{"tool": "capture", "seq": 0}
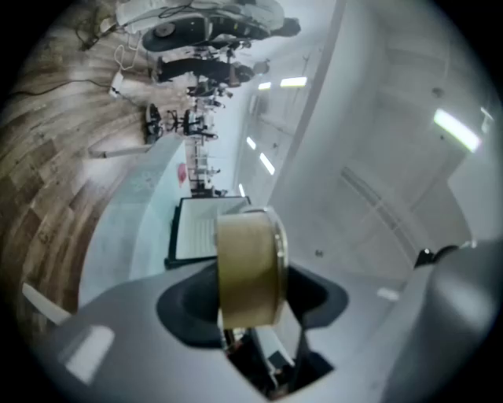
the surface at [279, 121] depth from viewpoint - 3.16 meters
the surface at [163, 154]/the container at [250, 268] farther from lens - The surface at [163, 154]
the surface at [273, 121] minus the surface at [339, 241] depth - 1.37 meters
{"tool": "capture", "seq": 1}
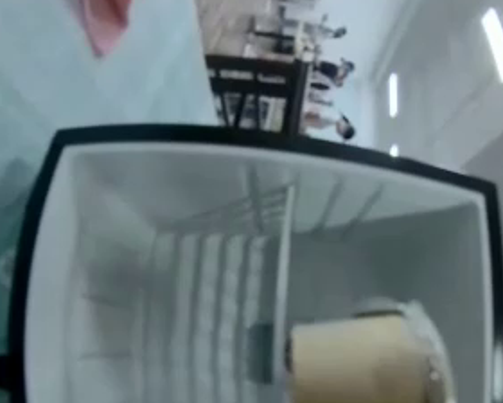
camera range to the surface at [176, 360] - 0.37 meters
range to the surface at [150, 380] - 0.36 meters
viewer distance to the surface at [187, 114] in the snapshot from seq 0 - 1.97 meters
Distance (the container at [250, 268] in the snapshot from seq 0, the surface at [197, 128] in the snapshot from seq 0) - 3.09 meters
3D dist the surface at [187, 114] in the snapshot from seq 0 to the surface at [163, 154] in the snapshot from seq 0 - 2.29 meters
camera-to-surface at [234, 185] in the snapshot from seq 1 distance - 0.30 meters
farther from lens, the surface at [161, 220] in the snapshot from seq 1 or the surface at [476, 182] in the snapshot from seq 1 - The surface at [161, 220] in the snapshot from seq 1
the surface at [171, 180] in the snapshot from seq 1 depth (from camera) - 0.30 meters
